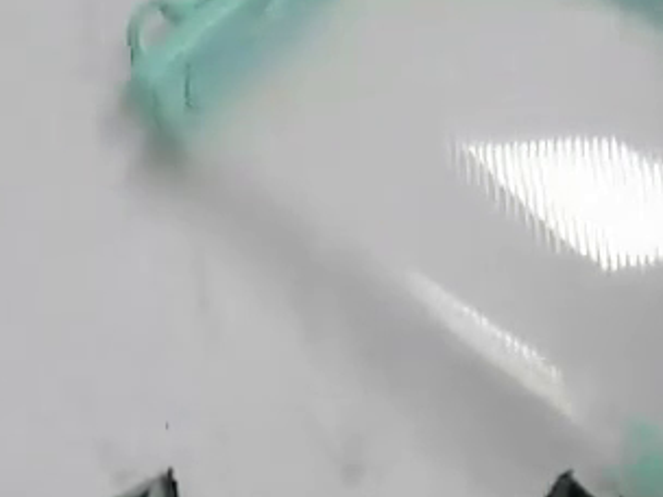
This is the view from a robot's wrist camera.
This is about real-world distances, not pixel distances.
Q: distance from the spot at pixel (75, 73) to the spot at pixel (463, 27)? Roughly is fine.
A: about 11 cm
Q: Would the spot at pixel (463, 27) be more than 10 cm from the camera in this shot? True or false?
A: true
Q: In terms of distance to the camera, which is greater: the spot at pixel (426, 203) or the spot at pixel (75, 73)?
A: the spot at pixel (75, 73)
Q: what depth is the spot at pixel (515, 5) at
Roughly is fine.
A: about 26 cm
